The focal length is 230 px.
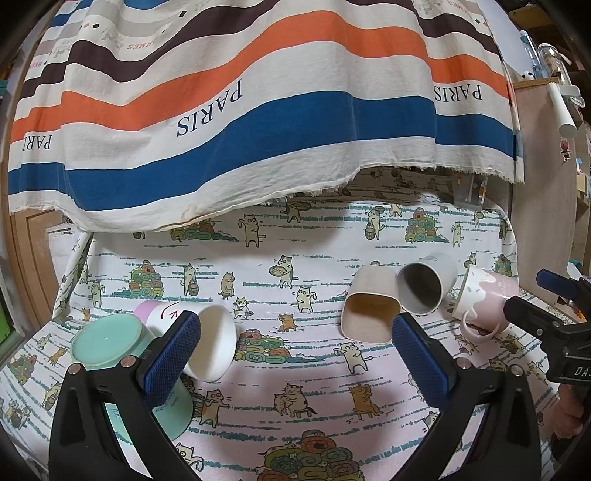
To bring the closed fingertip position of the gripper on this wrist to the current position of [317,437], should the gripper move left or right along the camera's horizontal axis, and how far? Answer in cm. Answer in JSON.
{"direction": "right", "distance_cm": 1.9}

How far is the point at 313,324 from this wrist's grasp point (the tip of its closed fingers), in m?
0.18

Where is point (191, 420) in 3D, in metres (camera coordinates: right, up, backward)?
(-0.089, -0.151, -0.140)

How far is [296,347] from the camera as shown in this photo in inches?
9.78

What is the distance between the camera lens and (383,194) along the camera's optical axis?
427 mm

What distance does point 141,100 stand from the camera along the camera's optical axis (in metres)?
0.25

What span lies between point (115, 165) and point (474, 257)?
0.69 metres

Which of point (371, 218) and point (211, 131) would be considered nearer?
point (211, 131)

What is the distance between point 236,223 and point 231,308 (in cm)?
13.0

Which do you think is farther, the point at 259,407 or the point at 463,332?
the point at 463,332

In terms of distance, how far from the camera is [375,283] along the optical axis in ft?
0.86

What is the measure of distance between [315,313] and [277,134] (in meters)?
0.24

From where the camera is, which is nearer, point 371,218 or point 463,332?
point 463,332

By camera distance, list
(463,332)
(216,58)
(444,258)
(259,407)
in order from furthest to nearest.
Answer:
(444,258), (216,58), (463,332), (259,407)

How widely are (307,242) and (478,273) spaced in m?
0.26

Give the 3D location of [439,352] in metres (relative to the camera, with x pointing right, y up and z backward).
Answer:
(0.056, -0.041, -0.068)

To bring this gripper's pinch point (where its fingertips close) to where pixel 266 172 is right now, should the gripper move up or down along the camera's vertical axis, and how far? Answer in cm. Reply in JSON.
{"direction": "up", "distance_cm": 11.4}

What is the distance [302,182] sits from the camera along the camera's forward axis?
237mm

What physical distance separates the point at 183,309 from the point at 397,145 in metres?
0.34

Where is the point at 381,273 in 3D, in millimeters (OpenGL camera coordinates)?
(119, -37, -294)

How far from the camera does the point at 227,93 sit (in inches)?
9.49

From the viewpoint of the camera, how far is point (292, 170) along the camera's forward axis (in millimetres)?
232

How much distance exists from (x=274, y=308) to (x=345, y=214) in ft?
0.59

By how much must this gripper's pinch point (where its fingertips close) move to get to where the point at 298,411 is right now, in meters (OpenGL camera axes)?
(0.004, -0.109, -0.030)

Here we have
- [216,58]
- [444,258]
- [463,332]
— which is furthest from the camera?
[444,258]

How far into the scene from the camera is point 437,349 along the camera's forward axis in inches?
2.75

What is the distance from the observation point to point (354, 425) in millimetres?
142
